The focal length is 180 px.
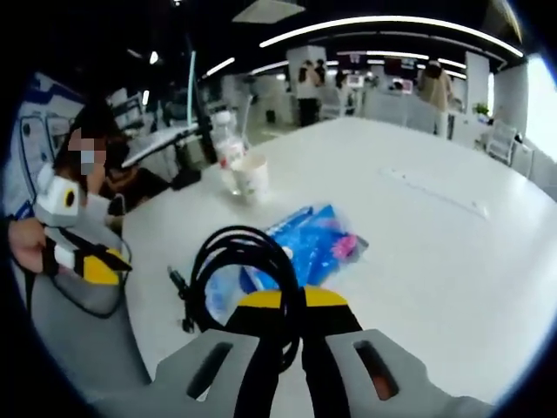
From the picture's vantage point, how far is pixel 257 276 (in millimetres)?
198

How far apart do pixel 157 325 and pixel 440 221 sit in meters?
0.473

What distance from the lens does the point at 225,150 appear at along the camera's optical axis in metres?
0.328

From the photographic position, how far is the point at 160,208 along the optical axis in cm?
39.6

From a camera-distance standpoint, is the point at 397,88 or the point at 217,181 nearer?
the point at 217,181

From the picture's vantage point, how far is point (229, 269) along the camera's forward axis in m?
0.226

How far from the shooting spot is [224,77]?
344.5 centimetres

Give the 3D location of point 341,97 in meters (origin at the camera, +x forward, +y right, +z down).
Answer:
(2.416, 0.841, -1.634)

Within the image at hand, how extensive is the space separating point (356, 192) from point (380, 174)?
0.334 ft

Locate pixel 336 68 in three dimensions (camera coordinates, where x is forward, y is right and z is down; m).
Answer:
(2.735, 0.945, -2.594)

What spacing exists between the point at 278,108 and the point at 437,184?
4260mm

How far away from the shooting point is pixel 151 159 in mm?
1289

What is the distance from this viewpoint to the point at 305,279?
0.640 ft

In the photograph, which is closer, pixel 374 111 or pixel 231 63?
pixel 374 111

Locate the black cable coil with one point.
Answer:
(239, 270)

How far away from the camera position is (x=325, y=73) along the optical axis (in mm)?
2554

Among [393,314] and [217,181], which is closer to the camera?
[393,314]

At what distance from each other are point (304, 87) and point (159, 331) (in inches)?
132.65
